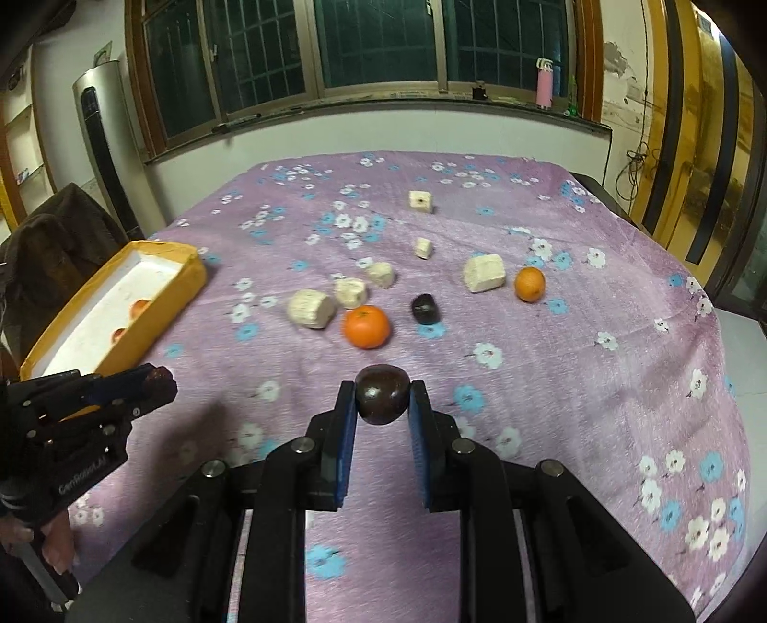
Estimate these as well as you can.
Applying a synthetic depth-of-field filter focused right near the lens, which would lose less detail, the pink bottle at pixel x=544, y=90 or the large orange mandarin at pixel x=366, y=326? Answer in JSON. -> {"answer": "the large orange mandarin"}
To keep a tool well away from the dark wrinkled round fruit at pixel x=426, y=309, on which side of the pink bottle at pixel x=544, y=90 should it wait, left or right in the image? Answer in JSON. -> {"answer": "right"}
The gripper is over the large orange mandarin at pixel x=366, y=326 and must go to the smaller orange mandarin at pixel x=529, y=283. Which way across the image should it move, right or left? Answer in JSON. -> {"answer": "right"}
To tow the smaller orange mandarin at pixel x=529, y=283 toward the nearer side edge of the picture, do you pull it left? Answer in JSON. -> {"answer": "no"}
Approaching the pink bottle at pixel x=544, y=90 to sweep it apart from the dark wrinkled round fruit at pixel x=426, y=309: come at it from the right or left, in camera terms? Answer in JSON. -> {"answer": "left"}
